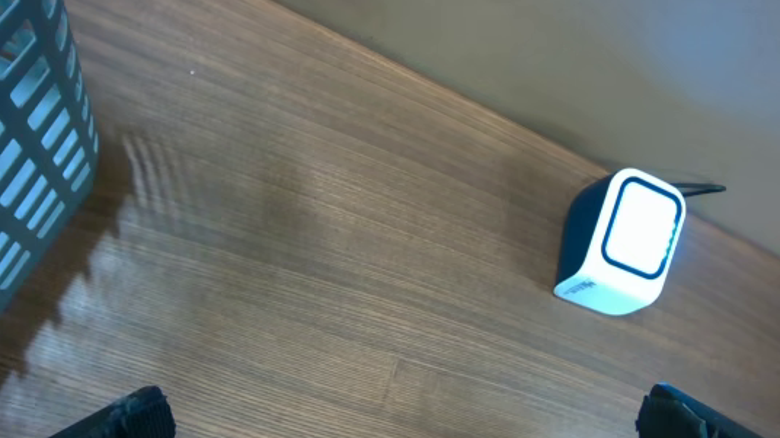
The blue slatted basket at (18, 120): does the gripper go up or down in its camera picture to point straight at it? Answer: Up
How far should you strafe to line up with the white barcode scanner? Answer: Right: 19.8 cm
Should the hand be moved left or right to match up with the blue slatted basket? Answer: Left
